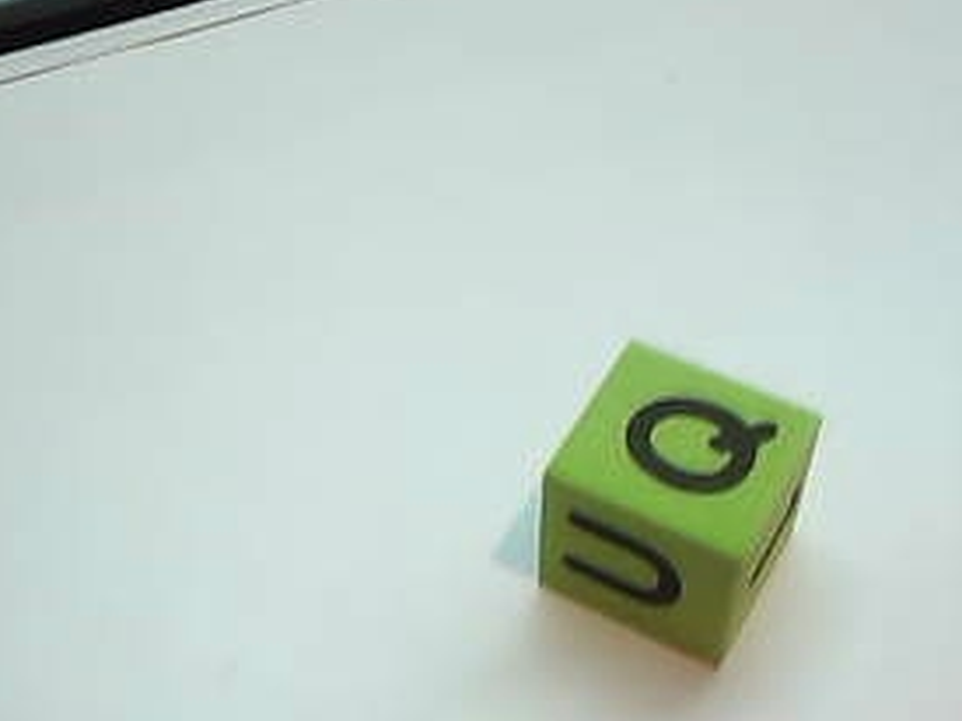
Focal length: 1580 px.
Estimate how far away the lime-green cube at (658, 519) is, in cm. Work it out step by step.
Physical size ~ 6.7 cm
Edges: (612, 617), (725, 380)
Size in pixels = sqrt((725 - 612)**2 + (617 - 380)**2) = 263 px
Distance from the camera = focal length * physical size / size in pixels = 1580 * 6.7 / 263 = 40.3 cm
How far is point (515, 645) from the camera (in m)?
0.411
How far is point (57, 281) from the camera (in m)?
0.510
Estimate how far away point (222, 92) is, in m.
0.566
